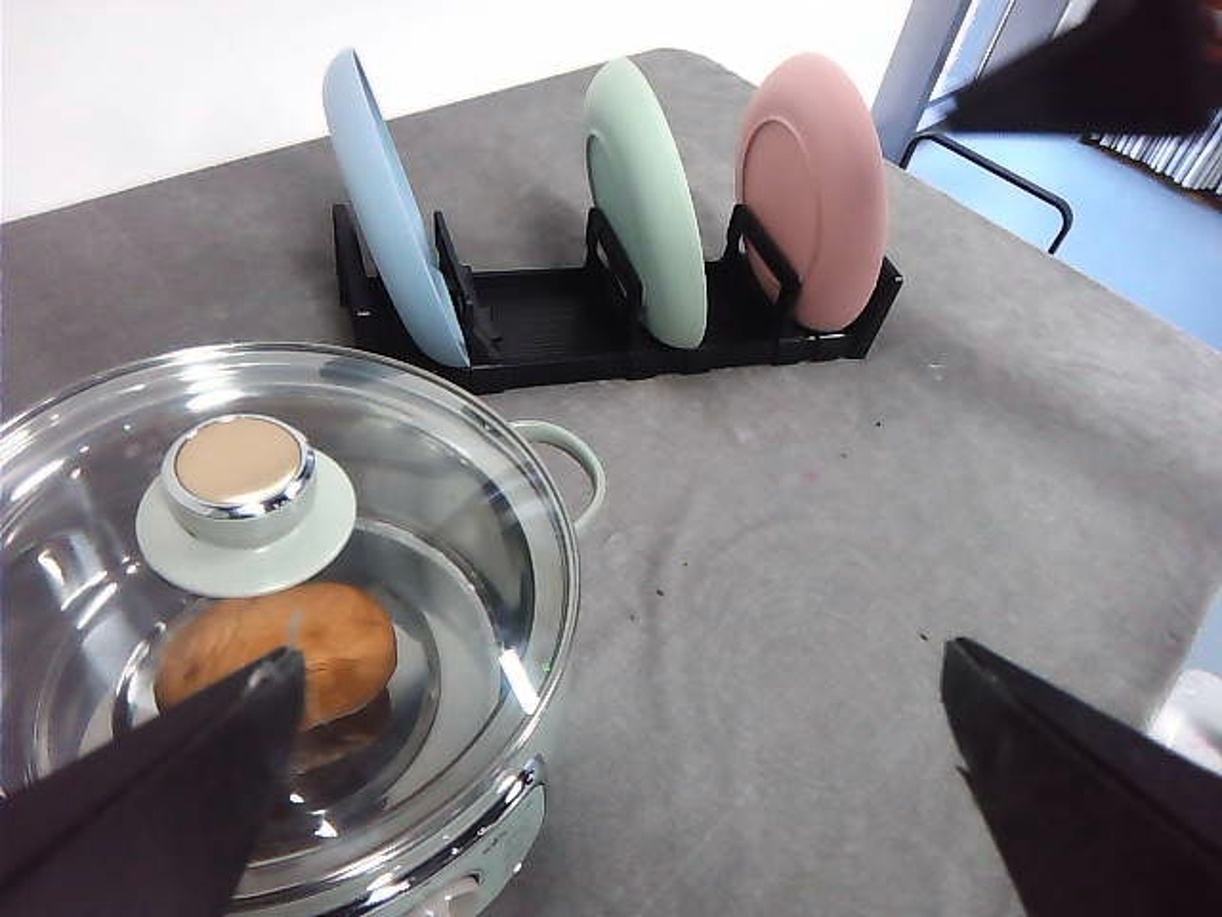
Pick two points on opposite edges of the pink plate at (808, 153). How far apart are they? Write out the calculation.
Real size ≈ 19.1 cm
Edges: (811, 54), (811, 327)
Apparent size = 327 − 54 = 273 px
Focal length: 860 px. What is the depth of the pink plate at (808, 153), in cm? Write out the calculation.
Distance from the camera = focal length × real size / apparent size = 860 × 19.1 / 273 = 60.2 cm
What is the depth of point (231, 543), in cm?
29.0
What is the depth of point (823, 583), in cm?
55.1
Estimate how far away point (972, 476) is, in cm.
65.1
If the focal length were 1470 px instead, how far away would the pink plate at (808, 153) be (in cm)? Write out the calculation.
Distance from the camera = focal length × real size / apparent size = 1470 × 19.1 / 273 = 102.8 cm
